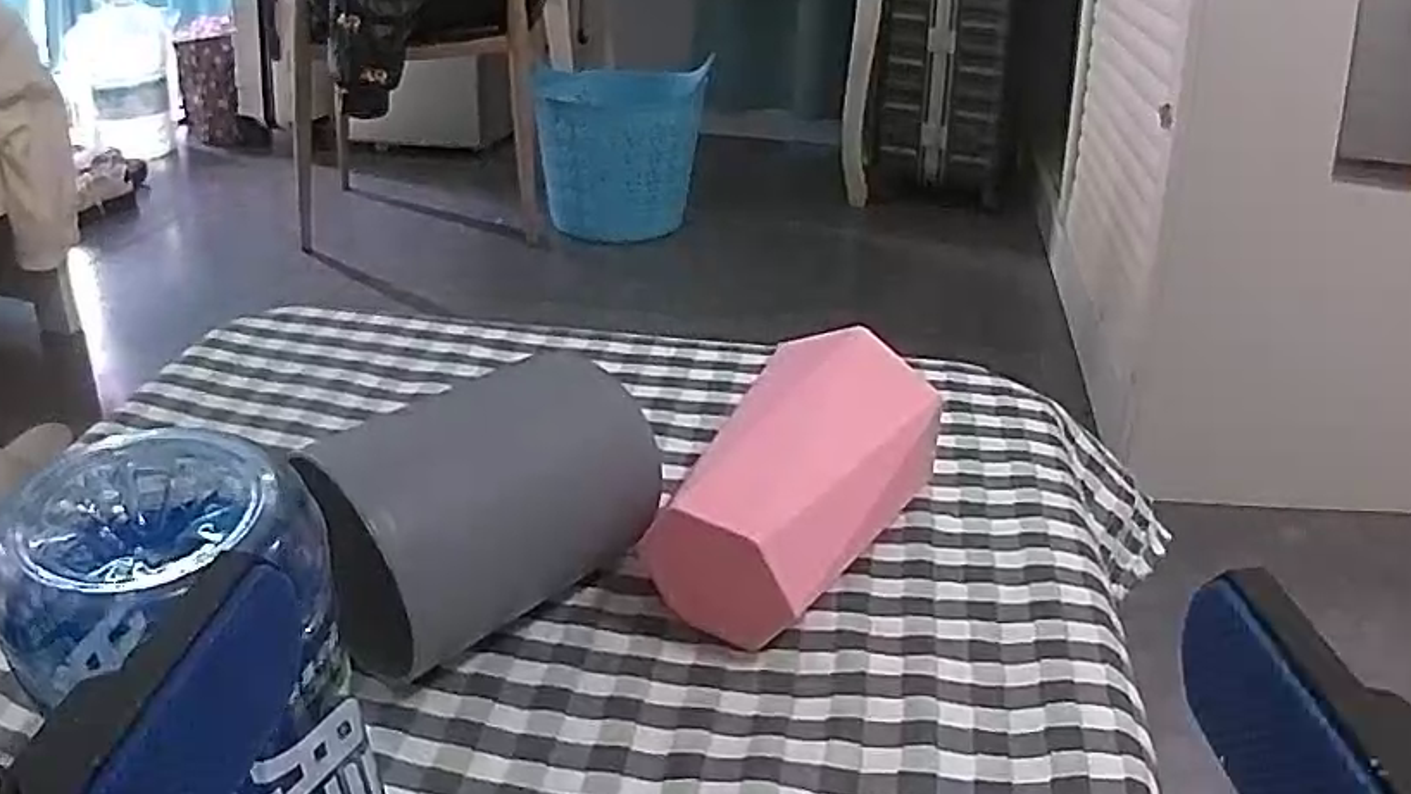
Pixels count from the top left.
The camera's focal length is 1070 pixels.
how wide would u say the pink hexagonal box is I'd say 5.6 cm.
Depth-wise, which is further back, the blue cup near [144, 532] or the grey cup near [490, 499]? The grey cup is the more distant one.
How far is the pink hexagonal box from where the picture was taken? Close to 29.7 cm.
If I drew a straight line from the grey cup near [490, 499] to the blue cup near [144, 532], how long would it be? It comes to 11.7 cm.
